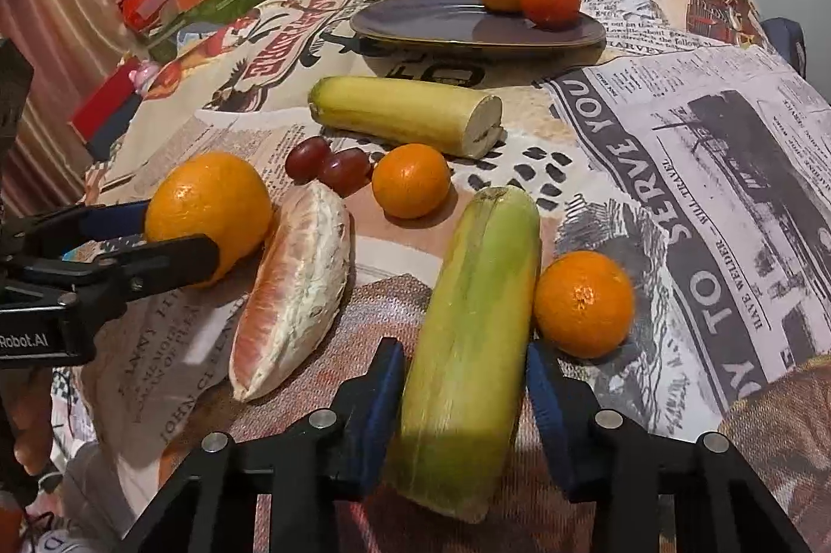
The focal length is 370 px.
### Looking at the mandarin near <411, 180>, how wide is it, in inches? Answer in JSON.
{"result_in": 1.3}

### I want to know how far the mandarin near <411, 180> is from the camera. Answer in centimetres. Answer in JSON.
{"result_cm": 14.5}

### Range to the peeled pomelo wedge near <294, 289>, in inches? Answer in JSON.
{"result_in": 4.9}

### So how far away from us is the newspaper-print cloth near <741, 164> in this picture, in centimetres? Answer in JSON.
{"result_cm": 15.9}

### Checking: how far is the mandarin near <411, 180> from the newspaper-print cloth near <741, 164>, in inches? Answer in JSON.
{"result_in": 7.1}

